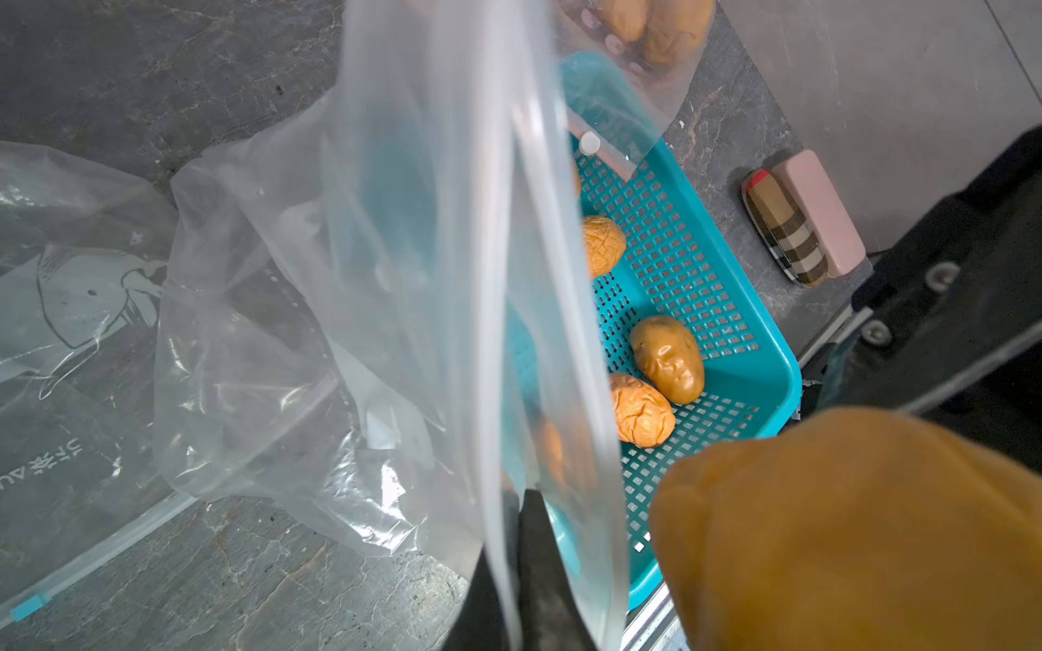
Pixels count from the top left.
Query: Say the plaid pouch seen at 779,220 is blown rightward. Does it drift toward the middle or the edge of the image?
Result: the edge
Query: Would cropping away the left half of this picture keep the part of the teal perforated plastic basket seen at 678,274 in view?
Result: yes
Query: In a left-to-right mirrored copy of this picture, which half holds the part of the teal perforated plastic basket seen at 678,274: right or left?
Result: left
